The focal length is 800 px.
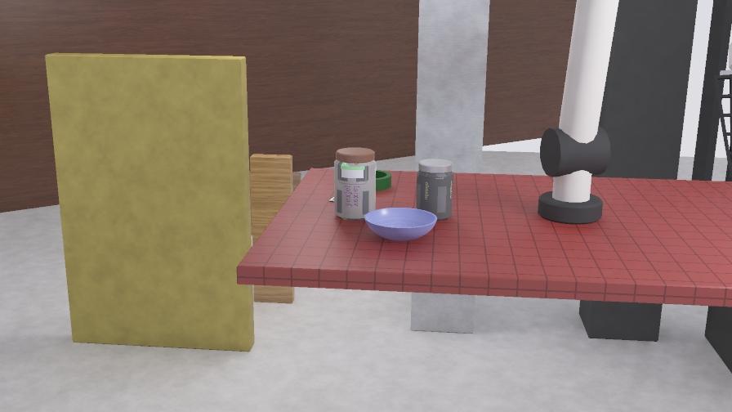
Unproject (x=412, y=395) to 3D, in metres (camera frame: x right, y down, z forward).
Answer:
(0.144, 0.578, 2.449)

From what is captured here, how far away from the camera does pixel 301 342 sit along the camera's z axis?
2.803 metres

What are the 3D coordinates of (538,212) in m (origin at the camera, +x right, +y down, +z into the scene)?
(0.316, 0.011, 1.463)

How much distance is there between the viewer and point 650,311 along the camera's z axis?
2.804 m

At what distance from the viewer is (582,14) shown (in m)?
1.319

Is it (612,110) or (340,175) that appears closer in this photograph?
(340,175)

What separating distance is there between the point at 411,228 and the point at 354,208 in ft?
0.548

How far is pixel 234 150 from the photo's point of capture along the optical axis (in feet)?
8.324

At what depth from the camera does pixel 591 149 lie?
1396 millimetres

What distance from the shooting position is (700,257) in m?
1.249

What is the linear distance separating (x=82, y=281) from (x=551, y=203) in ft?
6.035

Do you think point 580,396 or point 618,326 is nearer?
point 580,396

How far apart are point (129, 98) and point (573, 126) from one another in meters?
1.600

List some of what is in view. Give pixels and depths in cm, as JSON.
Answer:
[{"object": "bowl", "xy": [400, 221], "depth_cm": 138.3}, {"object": "jar", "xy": [435, 187], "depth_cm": 140.4}]

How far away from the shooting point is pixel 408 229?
1.278 m

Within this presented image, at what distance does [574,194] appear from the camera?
1.423 m

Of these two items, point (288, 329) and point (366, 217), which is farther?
point (288, 329)

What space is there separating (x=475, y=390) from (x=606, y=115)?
1.007 metres
